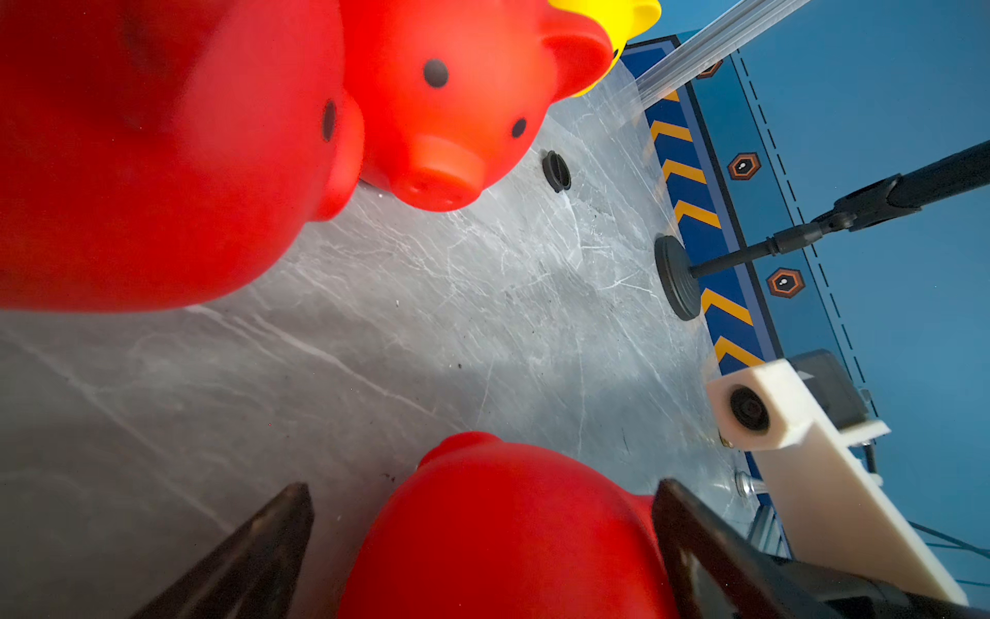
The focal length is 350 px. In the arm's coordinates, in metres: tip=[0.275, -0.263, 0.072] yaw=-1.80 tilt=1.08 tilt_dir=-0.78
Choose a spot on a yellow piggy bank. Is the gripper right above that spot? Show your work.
Yellow piggy bank: at (627, 20)
Where the gripper would land: (372, 485)
Gap right in the picture ≈ 0.122 m
Gap up in the picture ≈ 0.293 m
Picture right, in the arm's axes = (cos(yaw), sin(yaw)) = (cos(-1.80), sin(-1.80)) = (-0.227, -0.974)
Picture up, in the arm's axes = (-sin(yaw), cos(yaw)) = (0.974, -0.227)
Move = gap right × picture right + gap up × picture up = 0.122 × (-0.227, -0.974) + 0.293 × (0.974, -0.227) = (0.258, -0.185) m
Goal = tip + move = (0.275, -0.263) + (0.258, -0.185) = (0.533, -0.448) m
Distance to move = √(0.258² + (-0.185)²) = 0.317 m
Lined up (within 0.02 m)? 0.317 ≥ 0.02, so no
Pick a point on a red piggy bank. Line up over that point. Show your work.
Red piggy bank: at (459, 71)
Where the gripper would land: (372, 485)
Gap right in the picture ≈ -0.027 m (as if seen from straight overhead; perspective puts the point's pixel right of the landing spot)
Gap up in the picture ≈ 0.115 m
Picture right, in the arm's axes = (cos(yaw), sin(yaw)) = (cos(-1.80), sin(-1.80)) = (-0.227, -0.974)
Picture up, in the arm's axes = (-sin(yaw), cos(yaw)) = (0.974, -0.227)
Move = gap right × picture right + gap up × picture up = -0.027 × (-0.227, -0.974) + 0.115 × (0.974, -0.227) = (0.118, 0.000) m
Goal = tip + move = (0.275, -0.263) + (0.118, 0.000) = (0.393, -0.263) m
Distance to move = √(0.118² + 0.000²) = 0.118 m
Lined up to begin with (within 0.02 m)? 0.118 ≥ 0.02, so no
